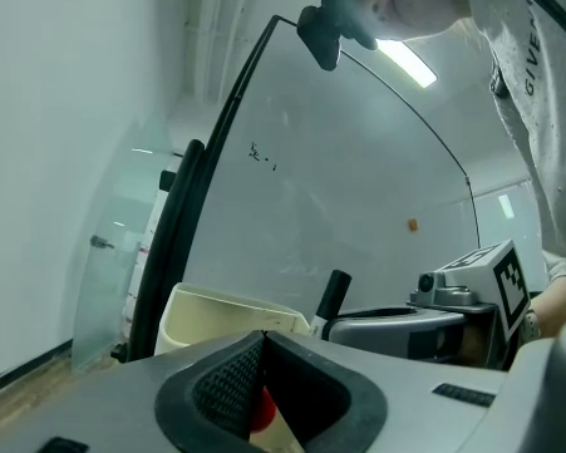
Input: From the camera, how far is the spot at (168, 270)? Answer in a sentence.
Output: The distance between the lens and the spot at (168, 270) is 18.1 centimetres.
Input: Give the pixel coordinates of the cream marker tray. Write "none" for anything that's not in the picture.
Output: (212, 308)
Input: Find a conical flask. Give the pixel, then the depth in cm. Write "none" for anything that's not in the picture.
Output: none
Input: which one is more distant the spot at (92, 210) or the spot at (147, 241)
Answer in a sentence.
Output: Of the spot at (92, 210) and the spot at (147, 241), the more distant from the viewpoint is the spot at (147, 241).
